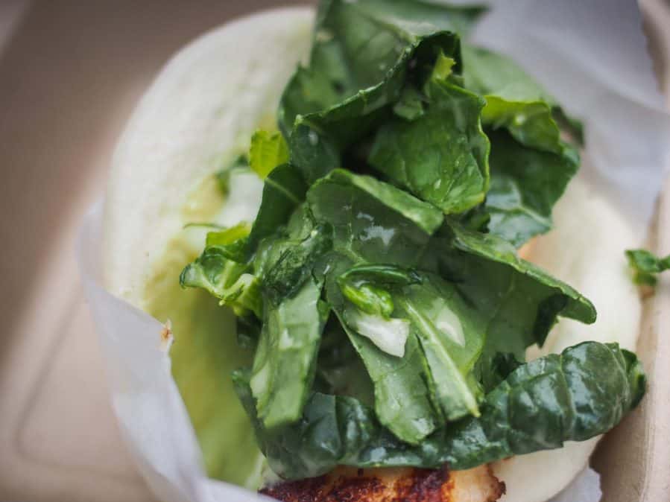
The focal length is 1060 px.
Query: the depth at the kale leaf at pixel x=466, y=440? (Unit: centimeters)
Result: Approx. 16.6 centimeters
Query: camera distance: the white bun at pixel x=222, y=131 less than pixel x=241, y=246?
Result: No
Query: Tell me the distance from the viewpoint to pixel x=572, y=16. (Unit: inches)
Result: Approx. 8.4 inches
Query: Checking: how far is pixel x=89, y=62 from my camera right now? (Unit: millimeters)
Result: Approx. 257 millimeters
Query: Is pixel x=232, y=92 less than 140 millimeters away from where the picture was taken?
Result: No
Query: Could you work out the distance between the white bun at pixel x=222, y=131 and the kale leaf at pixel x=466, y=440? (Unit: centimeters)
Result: Approx. 8.5 centimeters
